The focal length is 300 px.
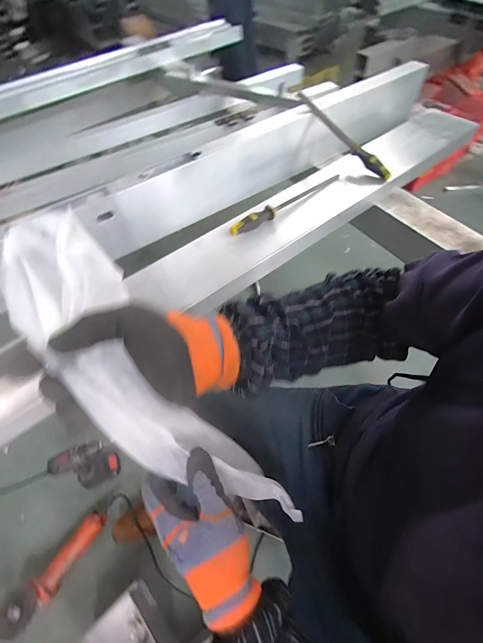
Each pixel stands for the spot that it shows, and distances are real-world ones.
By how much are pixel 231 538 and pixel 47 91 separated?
1.849 m

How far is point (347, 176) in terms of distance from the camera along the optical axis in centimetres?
75.5

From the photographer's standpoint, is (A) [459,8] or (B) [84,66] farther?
(A) [459,8]

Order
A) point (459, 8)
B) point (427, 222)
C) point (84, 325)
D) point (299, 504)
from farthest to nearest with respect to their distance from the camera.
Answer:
point (459, 8) → point (427, 222) → point (299, 504) → point (84, 325)

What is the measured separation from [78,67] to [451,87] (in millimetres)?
2074

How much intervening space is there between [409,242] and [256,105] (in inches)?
28.03

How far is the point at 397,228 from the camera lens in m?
0.752

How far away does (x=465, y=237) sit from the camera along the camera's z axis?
68.5cm

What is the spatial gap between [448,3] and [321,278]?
1707 mm

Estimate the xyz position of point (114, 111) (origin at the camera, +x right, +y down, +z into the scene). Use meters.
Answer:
(-0.662, -1.095, 1.585)

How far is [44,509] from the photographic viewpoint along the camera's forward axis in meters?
0.935

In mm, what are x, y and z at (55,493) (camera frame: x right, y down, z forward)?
(-595, 551, 971)

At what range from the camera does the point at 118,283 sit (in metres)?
0.277

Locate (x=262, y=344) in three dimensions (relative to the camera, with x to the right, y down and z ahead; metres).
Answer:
(0.019, 0.021, 0.273)

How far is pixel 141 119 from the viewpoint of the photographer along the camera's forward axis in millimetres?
1094

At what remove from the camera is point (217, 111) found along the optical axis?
1.112m

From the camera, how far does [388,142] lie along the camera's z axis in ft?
2.792

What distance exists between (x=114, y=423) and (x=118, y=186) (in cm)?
55.1

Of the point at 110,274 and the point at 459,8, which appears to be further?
the point at 459,8

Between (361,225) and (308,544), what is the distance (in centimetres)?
72.9

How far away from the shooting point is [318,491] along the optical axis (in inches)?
17.82

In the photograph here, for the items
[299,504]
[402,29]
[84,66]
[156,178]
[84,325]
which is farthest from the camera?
[402,29]
